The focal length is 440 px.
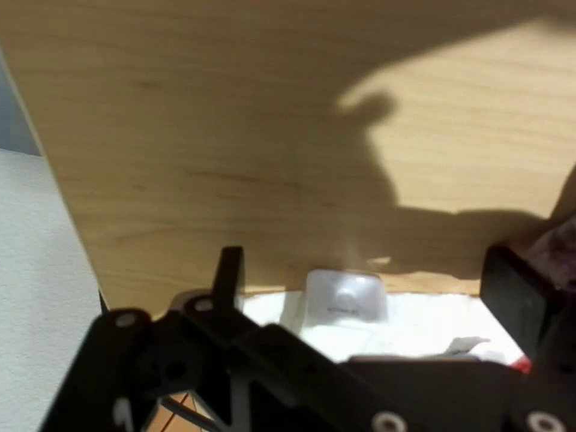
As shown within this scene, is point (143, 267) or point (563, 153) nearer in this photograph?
point (563, 153)

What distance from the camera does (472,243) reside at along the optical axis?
0.15 metres

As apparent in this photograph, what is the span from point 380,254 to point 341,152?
0.05 m

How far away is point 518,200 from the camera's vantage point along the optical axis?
135 mm

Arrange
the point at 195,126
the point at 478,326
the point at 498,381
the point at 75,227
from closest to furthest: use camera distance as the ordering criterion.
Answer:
the point at 498,381
the point at 195,126
the point at 75,227
the point at 478,326

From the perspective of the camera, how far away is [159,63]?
0.10 m

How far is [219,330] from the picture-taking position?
103mm

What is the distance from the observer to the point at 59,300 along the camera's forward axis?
820 mm

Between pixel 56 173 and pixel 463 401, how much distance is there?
5.02 inches

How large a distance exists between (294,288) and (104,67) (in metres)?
0.11

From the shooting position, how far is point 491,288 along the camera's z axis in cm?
15.3

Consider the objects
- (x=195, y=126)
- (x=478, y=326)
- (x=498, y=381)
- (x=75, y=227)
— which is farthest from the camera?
(x=478, y=326)

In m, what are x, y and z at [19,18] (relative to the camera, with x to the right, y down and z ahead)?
(-0.060, -0.044, 0.098)

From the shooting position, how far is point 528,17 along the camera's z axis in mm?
93

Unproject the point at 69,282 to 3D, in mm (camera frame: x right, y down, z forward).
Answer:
(-420, 128, 838)

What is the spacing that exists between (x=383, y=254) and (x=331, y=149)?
5.4 centimetres

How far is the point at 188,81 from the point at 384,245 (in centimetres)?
8.6

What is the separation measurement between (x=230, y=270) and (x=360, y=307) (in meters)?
0.06

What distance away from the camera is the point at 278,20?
0.10 meters

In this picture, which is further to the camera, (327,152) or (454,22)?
(327,152)

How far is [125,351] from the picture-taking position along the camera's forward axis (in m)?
0.09

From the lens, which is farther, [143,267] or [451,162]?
[143,267]

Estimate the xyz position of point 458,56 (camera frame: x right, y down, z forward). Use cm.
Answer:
(3.8, -3.6, 10.0)
